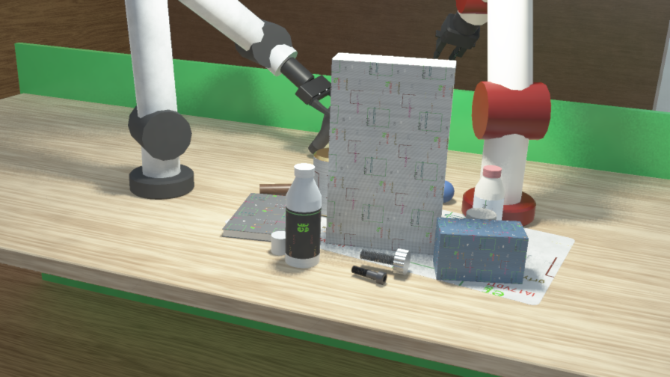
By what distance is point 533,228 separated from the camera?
1267 millimetres

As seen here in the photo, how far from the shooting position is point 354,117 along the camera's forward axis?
1095 mm

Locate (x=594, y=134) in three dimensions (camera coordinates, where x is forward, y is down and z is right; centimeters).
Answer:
(157.2, -11.9, 56.6)

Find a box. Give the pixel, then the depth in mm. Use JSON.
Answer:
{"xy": [387, 150], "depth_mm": 1104}

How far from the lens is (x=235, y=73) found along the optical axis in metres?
1.822

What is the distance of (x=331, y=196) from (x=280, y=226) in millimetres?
113

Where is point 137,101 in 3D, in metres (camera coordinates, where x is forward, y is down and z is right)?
(1.303, -0.158, -0.357)

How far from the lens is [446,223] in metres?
1.079

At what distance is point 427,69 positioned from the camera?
105.1cm

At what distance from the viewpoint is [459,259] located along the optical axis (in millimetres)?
1056

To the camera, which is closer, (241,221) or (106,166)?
(241,221)

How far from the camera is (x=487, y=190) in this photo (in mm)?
1189

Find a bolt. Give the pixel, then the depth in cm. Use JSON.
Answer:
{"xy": [370, 274], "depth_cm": 105.1}

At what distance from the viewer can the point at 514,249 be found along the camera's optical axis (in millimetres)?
1046

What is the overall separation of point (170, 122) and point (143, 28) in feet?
0.560

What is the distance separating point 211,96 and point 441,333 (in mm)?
1126

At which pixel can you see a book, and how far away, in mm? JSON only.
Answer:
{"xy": [257, 218], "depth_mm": 1229}

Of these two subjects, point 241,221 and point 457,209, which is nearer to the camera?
point 241,221

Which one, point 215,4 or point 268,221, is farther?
point 215,4

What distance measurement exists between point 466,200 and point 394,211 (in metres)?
0.215
